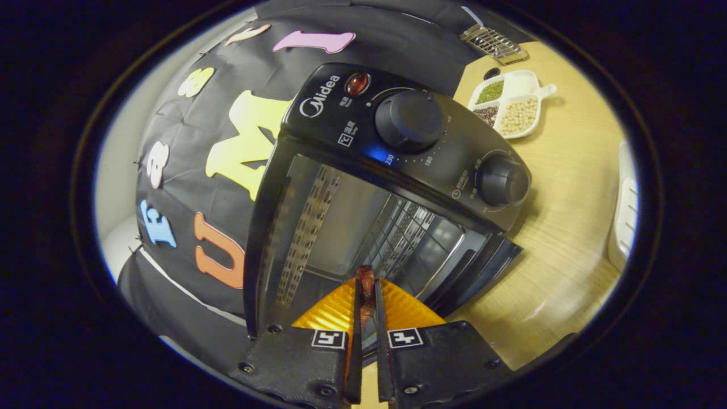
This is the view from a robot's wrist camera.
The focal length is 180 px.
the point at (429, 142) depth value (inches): 3
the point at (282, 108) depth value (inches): 16
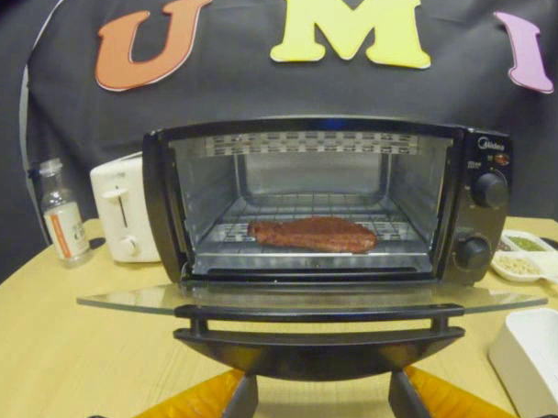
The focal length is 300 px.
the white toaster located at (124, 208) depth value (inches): 14
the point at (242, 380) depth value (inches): 5
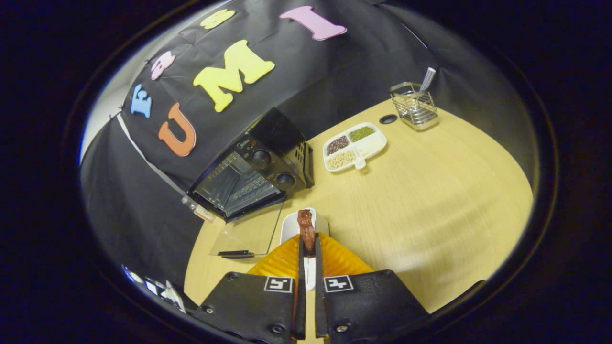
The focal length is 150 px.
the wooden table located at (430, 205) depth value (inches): 6
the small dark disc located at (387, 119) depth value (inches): 14
